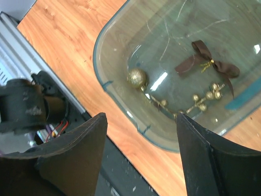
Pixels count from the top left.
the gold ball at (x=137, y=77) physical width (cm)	4
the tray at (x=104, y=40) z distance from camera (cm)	29
